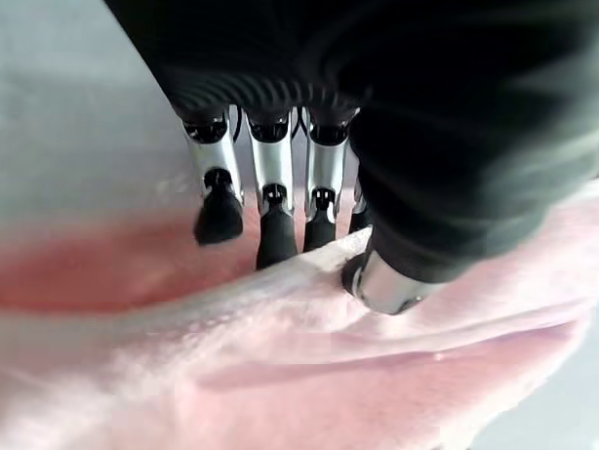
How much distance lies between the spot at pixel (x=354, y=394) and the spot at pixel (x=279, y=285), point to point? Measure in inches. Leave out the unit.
3.1
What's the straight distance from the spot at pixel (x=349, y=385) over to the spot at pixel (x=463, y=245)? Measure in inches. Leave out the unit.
4.9
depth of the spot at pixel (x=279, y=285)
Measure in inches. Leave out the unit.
5.3
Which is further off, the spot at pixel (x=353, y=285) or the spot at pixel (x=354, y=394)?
spot at pixel (x=354, y=394)
